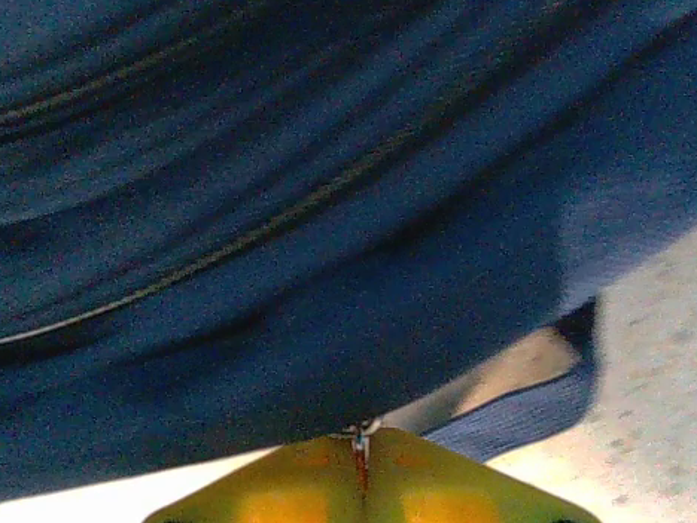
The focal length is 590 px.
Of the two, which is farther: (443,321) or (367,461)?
(443,321)

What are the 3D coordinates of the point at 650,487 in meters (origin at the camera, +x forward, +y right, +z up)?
(0.143, 0.074, -0.056)

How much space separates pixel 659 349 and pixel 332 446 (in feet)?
0.33

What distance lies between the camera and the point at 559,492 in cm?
14.5

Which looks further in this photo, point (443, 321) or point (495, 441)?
point (495, 441)

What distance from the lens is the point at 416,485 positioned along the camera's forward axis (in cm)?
7.3

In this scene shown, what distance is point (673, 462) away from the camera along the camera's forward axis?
5.62 inches

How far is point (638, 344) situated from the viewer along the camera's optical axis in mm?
146

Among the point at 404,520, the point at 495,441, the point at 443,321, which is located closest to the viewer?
the point at 404,520

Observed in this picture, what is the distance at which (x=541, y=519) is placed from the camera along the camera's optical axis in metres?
0.06

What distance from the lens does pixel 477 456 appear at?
0.14 metres

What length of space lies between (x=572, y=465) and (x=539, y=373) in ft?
0.08

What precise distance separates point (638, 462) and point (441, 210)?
8.6 centimetres

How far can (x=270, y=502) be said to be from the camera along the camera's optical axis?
72 millimetres

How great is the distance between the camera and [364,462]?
80 millimetres

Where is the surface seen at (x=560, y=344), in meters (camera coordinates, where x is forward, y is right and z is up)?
(0.141, 0.052, -0.020)

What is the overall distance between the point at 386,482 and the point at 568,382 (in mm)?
84

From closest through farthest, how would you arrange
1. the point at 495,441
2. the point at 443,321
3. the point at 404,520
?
1. the point at 404,520
2. the point at 443,321
3. the point at 495,441

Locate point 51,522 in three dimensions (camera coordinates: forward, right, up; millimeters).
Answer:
(155, -78, -68)

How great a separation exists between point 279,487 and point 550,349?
9.0 cm

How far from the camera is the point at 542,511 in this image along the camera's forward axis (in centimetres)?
6.5
